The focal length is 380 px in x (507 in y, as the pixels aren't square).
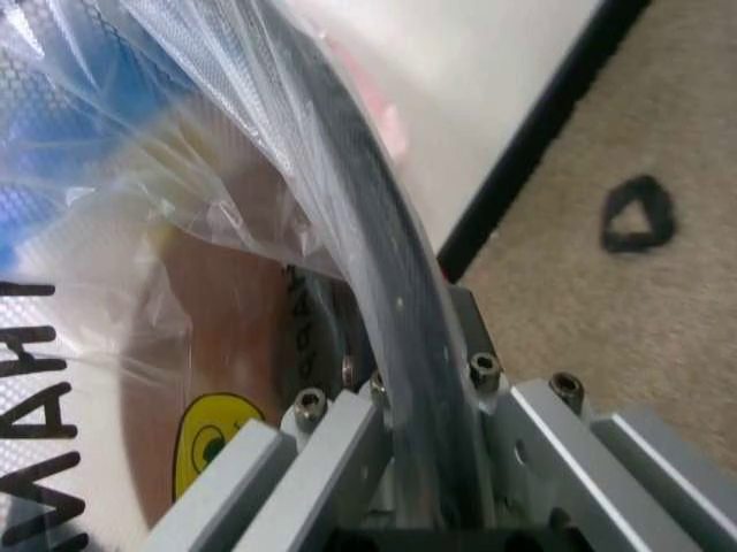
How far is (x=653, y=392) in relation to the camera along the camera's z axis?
1.013 feet

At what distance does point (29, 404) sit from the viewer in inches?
6.69

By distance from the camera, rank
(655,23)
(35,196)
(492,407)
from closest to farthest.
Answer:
1. (492,407)
2. (35,196)
3. (655,23)

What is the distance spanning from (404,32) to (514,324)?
0.869 feet

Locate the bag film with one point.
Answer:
(173, 138)

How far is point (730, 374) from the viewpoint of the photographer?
276 millimetres

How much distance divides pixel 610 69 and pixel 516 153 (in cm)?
12.0

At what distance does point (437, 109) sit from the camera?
1.337 feet

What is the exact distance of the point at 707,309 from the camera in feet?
0.97

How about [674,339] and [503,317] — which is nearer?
[674,339]

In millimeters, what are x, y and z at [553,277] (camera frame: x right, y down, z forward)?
(207, -1, 408)

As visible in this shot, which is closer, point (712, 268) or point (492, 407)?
point (492, 407)

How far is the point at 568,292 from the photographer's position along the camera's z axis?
0.39 m

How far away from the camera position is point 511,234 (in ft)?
1.53

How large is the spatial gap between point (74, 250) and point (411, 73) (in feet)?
1.04

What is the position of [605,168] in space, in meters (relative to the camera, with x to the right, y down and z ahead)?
(0.257, -0.089, 0.396)

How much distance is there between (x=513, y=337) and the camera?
0.43 metres

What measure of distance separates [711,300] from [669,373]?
0.174ft
